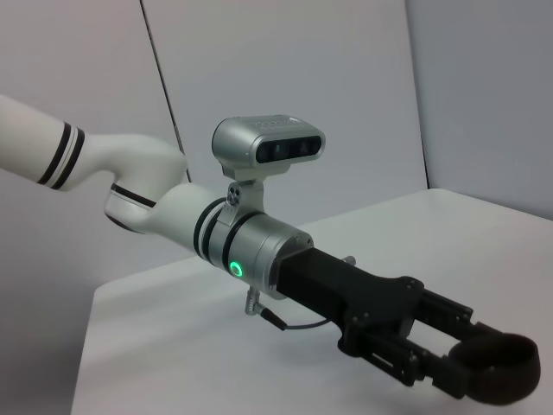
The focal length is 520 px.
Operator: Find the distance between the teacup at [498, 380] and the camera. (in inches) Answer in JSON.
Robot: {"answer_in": 12.3}
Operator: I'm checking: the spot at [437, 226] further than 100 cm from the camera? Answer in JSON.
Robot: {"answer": false}
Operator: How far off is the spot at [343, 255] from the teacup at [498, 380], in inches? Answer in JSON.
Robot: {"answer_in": 15.7}
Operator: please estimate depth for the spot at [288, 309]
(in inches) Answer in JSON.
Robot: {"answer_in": 23.2}
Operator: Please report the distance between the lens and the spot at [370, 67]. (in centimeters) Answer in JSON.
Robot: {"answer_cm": 83.4}
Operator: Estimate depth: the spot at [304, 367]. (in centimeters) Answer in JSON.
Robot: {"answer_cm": 47.4}
